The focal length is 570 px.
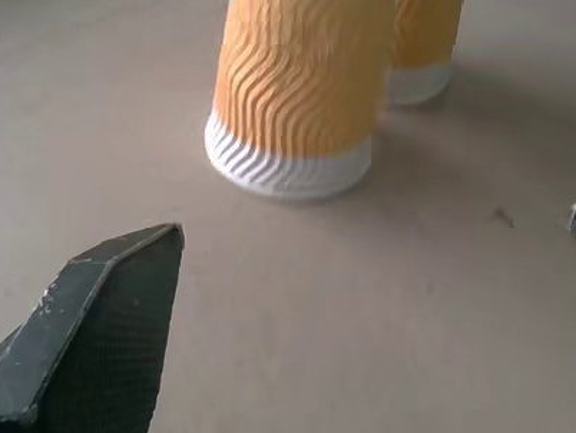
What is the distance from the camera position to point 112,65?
0.237m

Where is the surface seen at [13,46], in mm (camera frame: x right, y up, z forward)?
(-114, 71, 240)

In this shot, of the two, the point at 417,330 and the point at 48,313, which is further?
the point at 417,330

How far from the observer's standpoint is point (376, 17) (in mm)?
181

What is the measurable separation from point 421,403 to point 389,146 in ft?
0.341

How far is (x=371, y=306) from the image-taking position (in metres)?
0.170

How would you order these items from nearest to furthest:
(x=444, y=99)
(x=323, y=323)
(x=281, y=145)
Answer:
1. (x=323, y=323)
2. (x=281, y=145)
3. (x=444, y=99)

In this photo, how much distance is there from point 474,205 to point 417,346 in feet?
0.222

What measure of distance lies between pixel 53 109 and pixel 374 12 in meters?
0.122

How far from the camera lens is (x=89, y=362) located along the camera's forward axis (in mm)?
67

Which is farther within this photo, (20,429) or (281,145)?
(281,145)

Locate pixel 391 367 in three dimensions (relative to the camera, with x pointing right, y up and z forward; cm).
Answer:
(2.9, -4.2, 15.7)

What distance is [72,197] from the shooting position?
0.608 ft

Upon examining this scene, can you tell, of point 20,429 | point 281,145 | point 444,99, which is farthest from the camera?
point 444,99

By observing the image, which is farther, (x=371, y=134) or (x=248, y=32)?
(x=371, y=134)

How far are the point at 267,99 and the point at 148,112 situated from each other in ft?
0.172

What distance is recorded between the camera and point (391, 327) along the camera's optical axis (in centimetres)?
16.6

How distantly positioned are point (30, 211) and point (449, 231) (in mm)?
136

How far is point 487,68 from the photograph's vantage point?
0.890 feet

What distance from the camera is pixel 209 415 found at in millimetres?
141

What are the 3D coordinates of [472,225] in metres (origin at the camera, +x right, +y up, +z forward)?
(0.066, -0.003, 0.198)

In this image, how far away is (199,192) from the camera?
191 mm

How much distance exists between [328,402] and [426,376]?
29 millimetres
